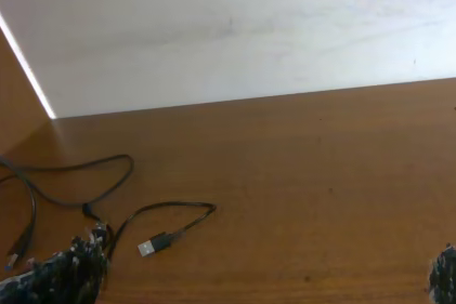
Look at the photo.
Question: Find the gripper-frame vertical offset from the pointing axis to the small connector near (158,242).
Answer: Go 169mm down.

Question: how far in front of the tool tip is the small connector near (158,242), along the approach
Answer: Still 194mm.

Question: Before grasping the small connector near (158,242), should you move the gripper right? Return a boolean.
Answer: False

